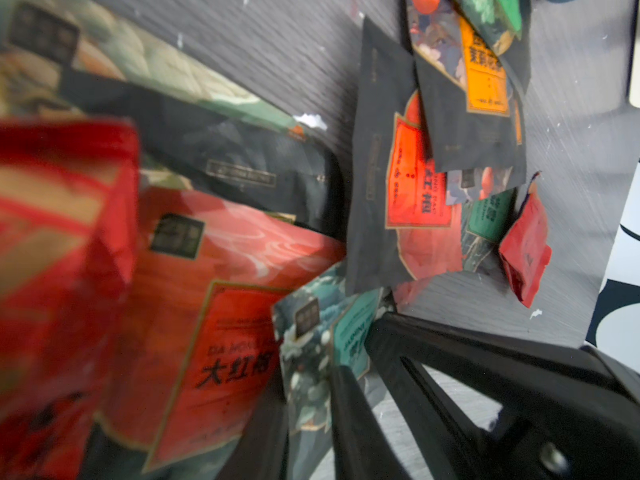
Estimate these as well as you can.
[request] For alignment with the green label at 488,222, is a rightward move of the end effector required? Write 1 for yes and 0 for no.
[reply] 1
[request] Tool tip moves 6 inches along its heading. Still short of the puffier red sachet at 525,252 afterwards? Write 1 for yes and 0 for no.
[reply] 0
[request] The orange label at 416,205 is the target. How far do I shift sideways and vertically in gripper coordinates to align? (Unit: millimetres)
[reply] Right 43 millimetres / up 50 millimetres.
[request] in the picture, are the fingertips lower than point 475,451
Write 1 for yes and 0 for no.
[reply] 0.
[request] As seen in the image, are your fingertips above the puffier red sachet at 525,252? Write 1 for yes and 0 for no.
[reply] 0.
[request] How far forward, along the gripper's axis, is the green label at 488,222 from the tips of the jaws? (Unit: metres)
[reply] ~0.087 metres.
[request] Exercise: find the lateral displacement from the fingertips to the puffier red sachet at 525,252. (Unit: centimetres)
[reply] Right 15.4 centimetres.
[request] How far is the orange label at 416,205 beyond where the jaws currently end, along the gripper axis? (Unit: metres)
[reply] ~0.034 metres.
